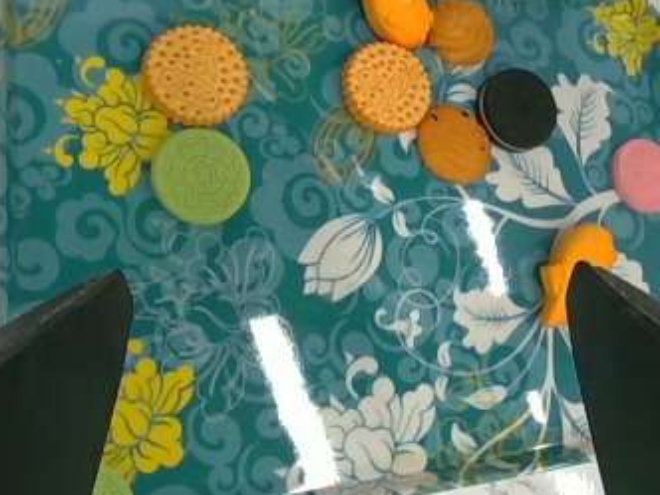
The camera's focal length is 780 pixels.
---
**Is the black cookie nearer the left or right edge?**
right

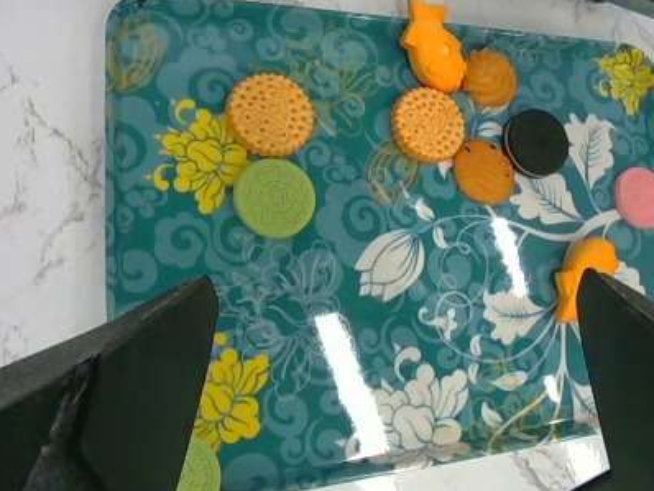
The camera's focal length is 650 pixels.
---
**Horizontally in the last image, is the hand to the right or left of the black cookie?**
left

